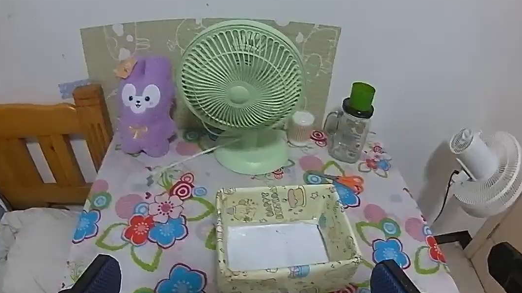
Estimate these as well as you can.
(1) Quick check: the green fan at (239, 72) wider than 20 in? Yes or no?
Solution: No.
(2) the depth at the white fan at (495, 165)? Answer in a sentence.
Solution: From the viewpoint of this photo, the white fan at (495, 165) is 26.4 in away.
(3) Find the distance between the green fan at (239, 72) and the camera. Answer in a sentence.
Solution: The distance from the camera to the green fan at (239, 72) comes out to 17.8 in.
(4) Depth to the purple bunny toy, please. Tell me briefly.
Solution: The purple bunny toy sits 24.9 in from the camera.
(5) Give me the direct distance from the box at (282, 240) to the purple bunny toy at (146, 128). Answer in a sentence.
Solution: Going straight from the box at (282, 240) to the purple bunny toy at (146, 128) covers 14.8 in.
